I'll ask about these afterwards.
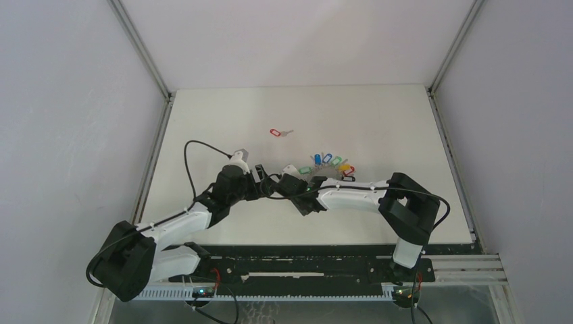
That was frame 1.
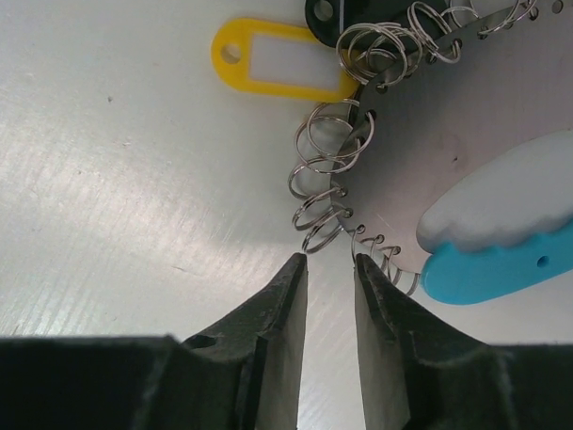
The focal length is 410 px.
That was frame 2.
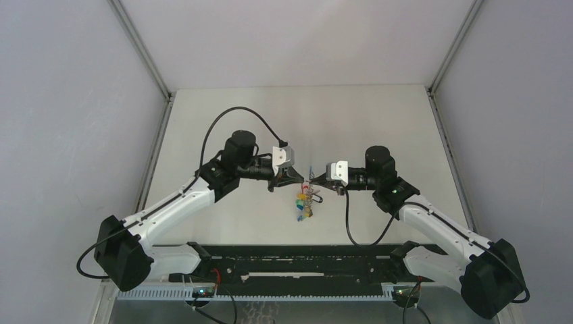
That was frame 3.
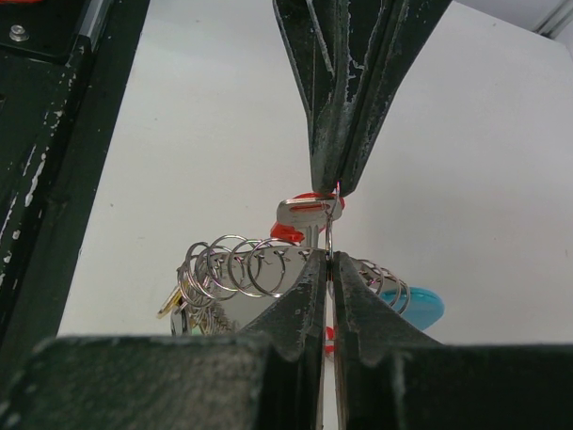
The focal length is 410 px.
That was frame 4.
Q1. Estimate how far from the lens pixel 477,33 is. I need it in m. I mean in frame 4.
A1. It's about 0.623 metres away.

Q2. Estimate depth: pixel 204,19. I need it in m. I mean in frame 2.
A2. Depth: 0.128 metres.

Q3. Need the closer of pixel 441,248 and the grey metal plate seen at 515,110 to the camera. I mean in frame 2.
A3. The grey metal plate seen at 515,110, it seems.

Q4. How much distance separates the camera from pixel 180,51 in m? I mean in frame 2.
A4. It's roughly 0.131 metres from the lens.

